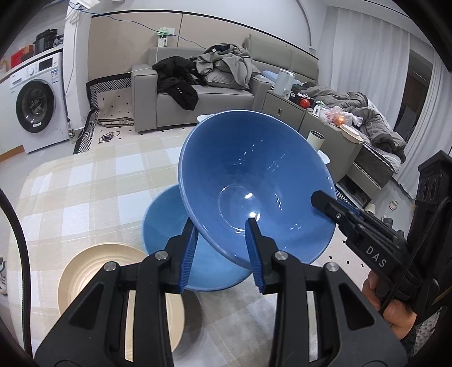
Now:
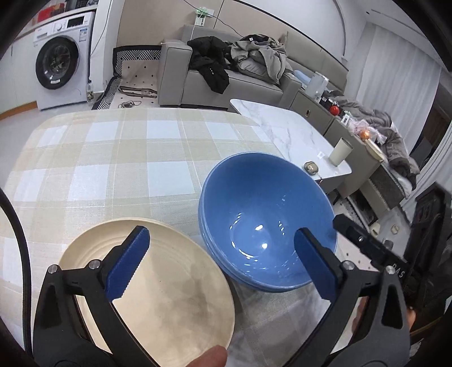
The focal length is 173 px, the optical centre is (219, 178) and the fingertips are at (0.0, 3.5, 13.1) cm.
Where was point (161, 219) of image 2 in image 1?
[129, 241]
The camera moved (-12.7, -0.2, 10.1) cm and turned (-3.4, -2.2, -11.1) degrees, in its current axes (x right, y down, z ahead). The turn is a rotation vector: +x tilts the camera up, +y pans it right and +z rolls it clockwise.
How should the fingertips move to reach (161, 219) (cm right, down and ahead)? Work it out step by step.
Same point in image 1: (129, 241)
Lens distortion: too large to triangulate
Estimated depth ≈ 28.0 cm
Right of the camera ≈ -10.1 cm
Down from the camera ≈ 7.1 cm
From the fingertips = (right, down, depth) - fingertips = (-10.1, 7.1, 28.0) - (0.0, 3.5, 13.1) = (-10.1, 3.6, 14.9) cm
Would closing now pinch that exact spot? no
